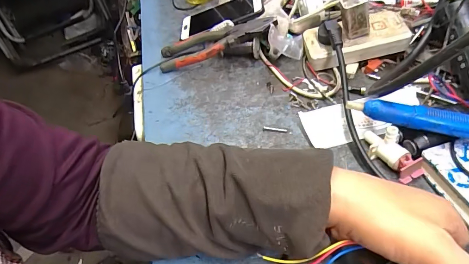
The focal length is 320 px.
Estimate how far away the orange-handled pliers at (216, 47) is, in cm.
51.5
